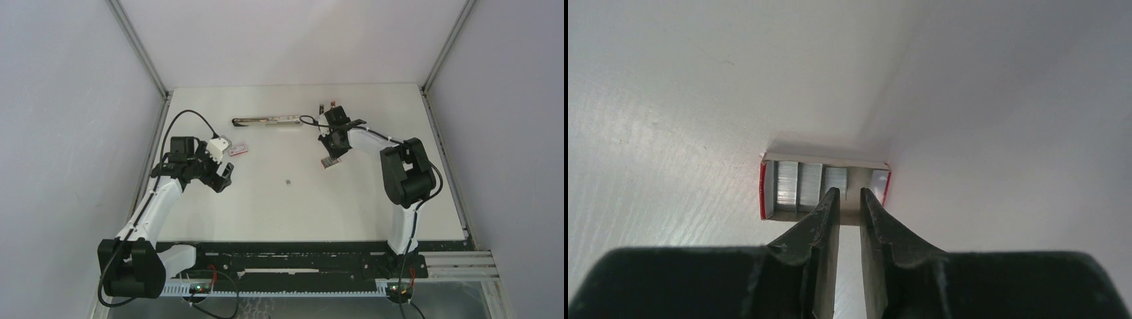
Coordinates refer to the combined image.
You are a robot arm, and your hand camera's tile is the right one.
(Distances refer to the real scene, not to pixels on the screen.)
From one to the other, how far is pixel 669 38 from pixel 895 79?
10.5 cm

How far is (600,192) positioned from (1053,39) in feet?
0.821

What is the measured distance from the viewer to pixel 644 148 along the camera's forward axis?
147 millimetres

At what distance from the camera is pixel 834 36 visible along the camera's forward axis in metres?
0.131

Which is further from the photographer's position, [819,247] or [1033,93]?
[1033,93]

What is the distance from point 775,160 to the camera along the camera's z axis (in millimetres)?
148

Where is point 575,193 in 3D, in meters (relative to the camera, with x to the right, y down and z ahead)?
(-0.151, 0.019, 0.154)

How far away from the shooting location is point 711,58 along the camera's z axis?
0.430ft

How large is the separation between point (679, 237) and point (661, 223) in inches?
0.52

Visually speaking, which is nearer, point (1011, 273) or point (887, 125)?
point (1011, 273)

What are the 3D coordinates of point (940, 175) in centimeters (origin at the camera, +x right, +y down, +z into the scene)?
(5.2, 0.9, 16.8)

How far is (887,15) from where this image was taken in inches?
5.09

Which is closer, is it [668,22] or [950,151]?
[668,22]

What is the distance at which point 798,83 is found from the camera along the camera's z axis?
0.456ft

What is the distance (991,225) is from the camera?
18.7 centimetres

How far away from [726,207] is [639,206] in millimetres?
48

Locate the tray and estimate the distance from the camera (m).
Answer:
(764, 189), 0.152 m

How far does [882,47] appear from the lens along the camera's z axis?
0.443 feet
